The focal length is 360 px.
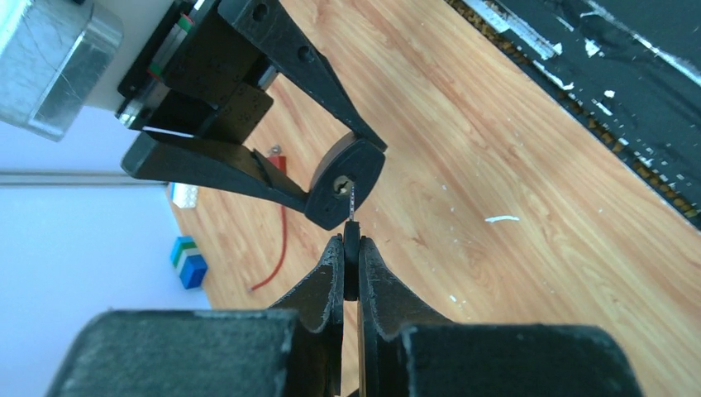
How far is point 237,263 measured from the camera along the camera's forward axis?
68.2cm

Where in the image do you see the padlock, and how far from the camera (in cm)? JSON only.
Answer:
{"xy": [343, 186], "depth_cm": 20.5}

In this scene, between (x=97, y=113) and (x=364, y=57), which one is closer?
(x=364, y=57)

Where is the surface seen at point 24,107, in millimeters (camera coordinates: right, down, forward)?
(-100, -28, 106)

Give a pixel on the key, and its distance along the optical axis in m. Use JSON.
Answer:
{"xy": [351, 263], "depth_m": 0.111}

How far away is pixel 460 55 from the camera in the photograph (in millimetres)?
387

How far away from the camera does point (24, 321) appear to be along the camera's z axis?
57.6 centimetres

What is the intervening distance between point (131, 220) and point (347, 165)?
782mm

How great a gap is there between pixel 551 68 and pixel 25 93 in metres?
0.373

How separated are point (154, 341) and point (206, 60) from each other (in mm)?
162

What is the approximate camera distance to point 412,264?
1.431ft

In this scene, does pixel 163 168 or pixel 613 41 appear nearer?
pixel 163 168

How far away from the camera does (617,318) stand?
307mm

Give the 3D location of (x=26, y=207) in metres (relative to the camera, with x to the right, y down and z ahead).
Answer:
(-0.640, 0.010, 0.684)

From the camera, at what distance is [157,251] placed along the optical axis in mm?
789

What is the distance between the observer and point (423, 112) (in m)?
0.419

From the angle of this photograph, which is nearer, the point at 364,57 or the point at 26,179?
the point at 364,57

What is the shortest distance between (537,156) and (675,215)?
0.375 ft

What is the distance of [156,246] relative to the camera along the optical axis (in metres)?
0.794
